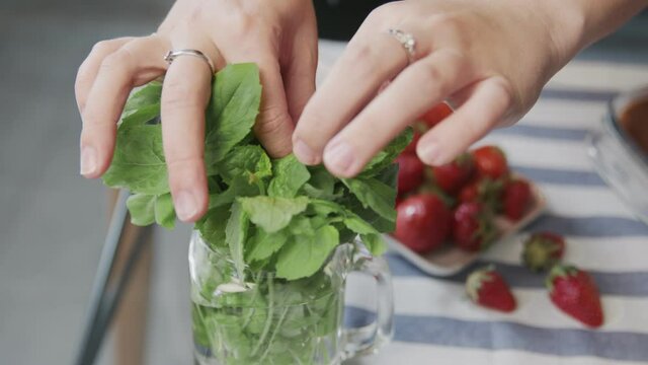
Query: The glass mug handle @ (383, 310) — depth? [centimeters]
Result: Approx. 67.5 cm
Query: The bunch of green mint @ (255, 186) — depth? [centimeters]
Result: Approx. 56.0 cm
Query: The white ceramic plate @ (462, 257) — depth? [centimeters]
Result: Approx. 75.9 cm
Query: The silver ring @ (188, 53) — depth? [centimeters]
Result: Approx. 58.9 cm
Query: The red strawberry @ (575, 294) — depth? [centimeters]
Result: Approx. 71.8 cm
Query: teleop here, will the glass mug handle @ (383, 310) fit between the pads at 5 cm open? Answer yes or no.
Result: Yes
